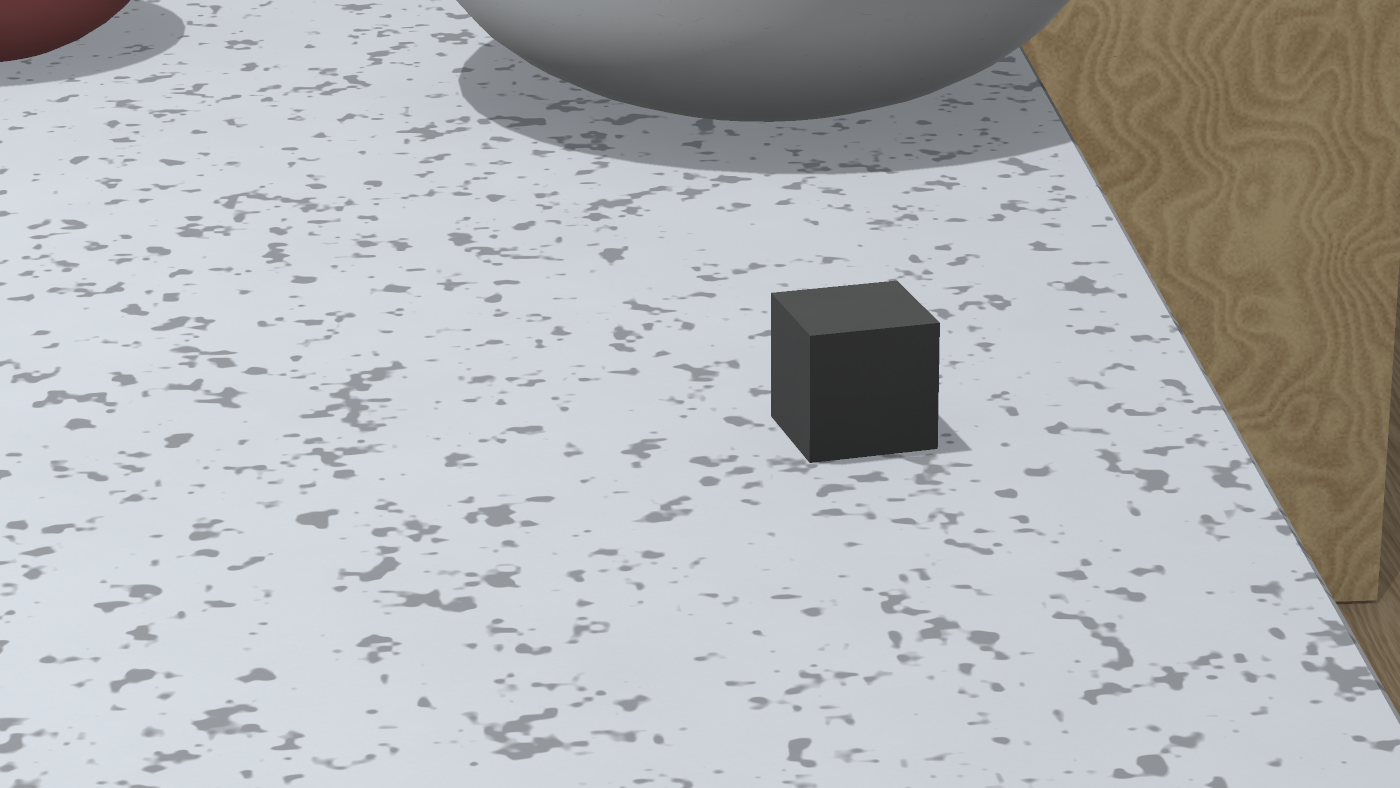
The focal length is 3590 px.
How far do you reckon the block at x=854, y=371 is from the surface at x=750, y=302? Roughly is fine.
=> approximately 101 mm
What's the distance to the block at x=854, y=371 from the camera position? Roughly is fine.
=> approximately 733 mm
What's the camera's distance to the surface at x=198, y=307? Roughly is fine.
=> approximately 830 mm
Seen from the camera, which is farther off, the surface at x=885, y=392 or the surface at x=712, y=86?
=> the surface at x=712, y=86
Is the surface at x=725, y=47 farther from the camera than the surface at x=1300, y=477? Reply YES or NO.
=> NO
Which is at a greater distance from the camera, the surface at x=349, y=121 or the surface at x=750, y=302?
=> the surface at x=349, y=121
